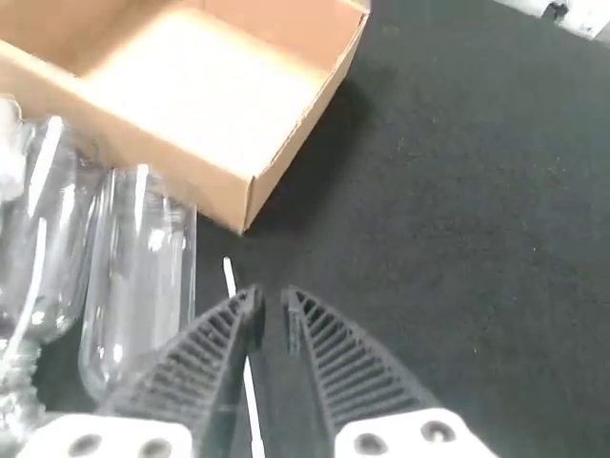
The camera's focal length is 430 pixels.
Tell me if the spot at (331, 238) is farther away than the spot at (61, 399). Yep
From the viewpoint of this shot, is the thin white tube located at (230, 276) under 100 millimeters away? Nope
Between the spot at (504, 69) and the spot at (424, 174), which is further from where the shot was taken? Of the two, the spot at (424, 174) and the spot at (504, 69), the farther is the spot at (504, 69).
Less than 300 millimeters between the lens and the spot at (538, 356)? Yep
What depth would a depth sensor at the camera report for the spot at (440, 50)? The distance between the lens and the spot at (440, 50) is 331 millimeters.
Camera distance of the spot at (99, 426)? The spot at (99, 426) sits 75 millimeters from the camera.
